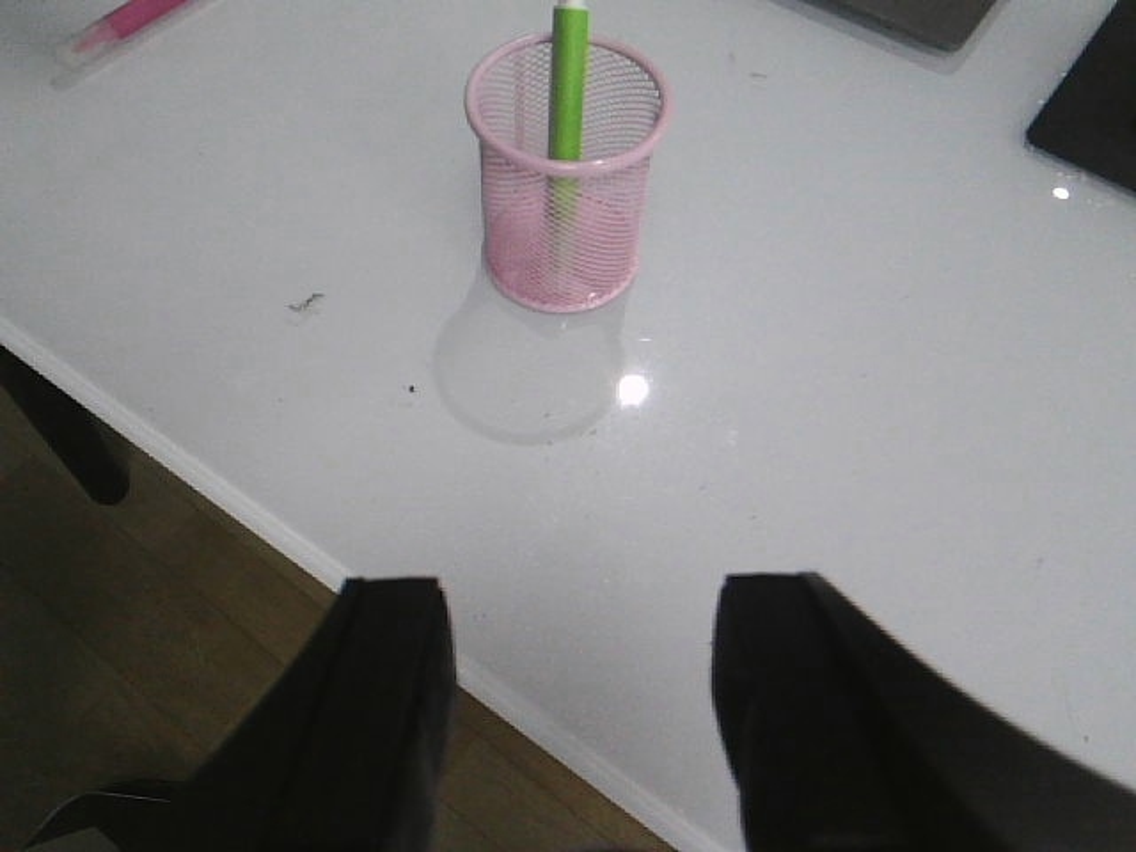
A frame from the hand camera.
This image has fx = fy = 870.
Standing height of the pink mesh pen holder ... 4.0 in
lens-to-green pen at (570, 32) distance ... 15.1 in
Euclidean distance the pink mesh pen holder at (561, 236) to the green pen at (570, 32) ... 3.4 in
